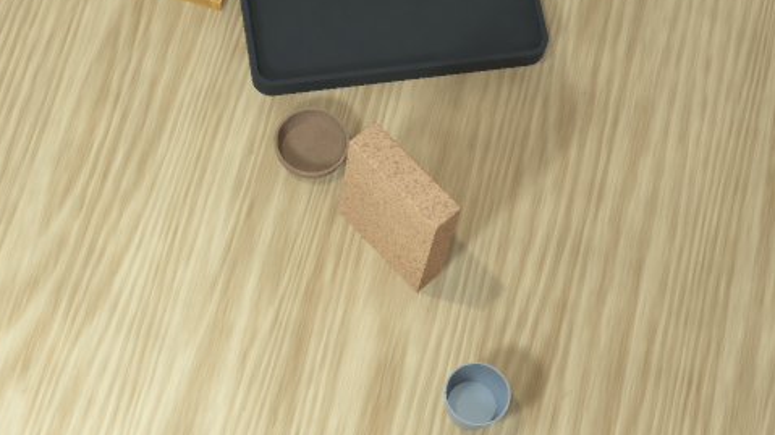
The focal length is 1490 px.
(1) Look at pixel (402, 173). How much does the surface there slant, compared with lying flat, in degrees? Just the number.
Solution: 0
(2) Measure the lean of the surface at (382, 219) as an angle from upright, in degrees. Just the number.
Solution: 0
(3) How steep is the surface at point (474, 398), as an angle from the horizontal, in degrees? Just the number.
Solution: 0
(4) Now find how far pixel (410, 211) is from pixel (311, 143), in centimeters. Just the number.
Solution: 16.8
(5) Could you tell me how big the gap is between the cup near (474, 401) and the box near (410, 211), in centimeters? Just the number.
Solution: 7.3
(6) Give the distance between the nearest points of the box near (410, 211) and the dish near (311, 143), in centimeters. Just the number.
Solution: 2.5
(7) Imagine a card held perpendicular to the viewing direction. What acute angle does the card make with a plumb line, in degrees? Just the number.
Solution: 66
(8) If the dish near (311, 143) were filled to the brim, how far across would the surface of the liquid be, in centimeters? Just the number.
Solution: 5.4
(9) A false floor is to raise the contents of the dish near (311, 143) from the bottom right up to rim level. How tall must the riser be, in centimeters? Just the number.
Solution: 1.5
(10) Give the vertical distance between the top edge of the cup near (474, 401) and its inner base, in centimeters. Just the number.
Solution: 2.9
